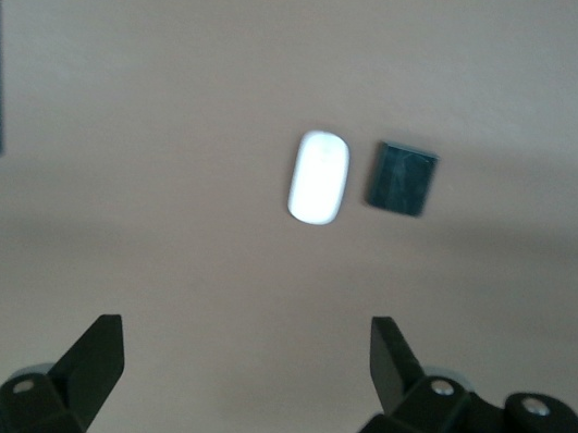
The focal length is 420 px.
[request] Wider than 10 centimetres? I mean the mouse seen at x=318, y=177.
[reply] No
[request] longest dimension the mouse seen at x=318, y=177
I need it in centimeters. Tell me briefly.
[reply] Estimated 11.4 centimetres.
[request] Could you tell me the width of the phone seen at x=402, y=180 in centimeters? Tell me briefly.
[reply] That'd be about 7.7 centimetres.
